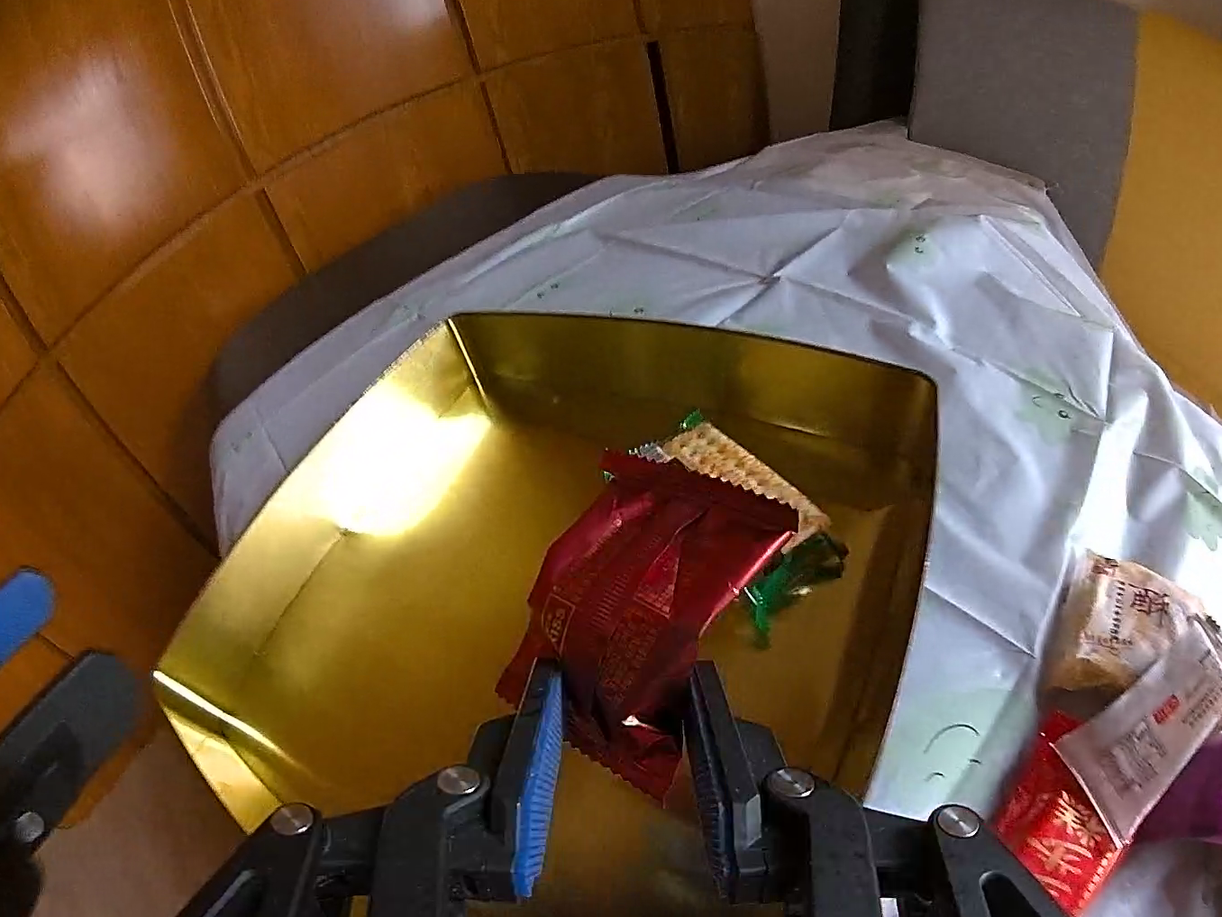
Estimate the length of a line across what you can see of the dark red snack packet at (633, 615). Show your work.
Physical size ≈ 6.3 cm
Endpoints: (574, 739), (702, 474)
Size in the image = √((702 - 574)² + (739 - 474)²) = 294 px
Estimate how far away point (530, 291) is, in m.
0.413
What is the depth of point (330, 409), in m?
0.371
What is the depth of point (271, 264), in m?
0.611
